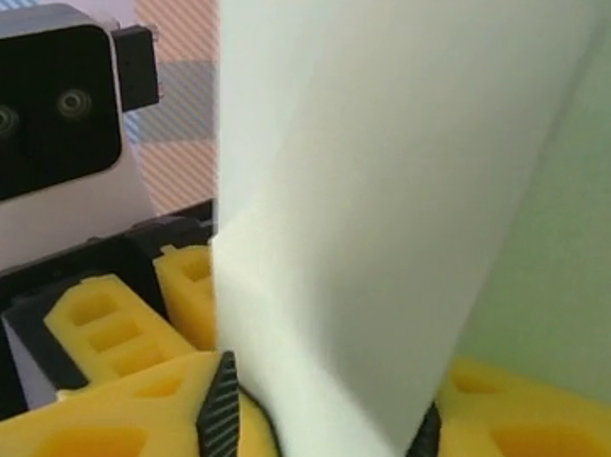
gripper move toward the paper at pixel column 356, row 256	0.2 inches to the right, then 0.9 inches up, then 0.1 inches back
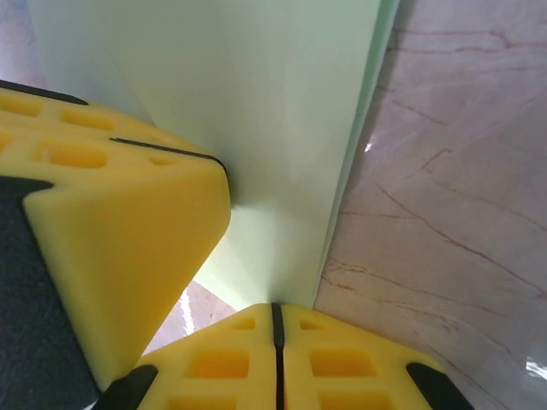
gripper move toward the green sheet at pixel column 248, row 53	0.2 inches to the left, then 2.5 inches up, then 0.0 inches back
